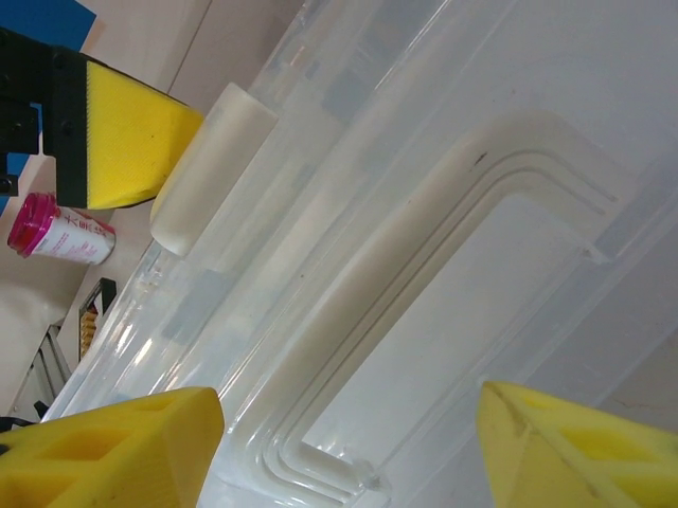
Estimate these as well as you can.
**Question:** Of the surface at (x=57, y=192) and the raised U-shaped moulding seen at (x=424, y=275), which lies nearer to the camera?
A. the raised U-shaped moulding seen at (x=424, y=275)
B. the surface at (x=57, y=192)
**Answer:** A.

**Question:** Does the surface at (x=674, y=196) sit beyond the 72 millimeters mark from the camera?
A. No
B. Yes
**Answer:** B.

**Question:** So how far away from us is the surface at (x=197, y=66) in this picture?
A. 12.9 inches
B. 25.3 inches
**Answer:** B.

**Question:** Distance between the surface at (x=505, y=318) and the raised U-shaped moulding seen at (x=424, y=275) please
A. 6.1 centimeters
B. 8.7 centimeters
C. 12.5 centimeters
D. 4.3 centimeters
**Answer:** C.

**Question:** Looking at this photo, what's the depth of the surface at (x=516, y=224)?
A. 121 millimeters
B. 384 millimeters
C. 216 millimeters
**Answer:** C.

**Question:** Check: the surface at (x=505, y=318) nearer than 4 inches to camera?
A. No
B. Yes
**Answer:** A.

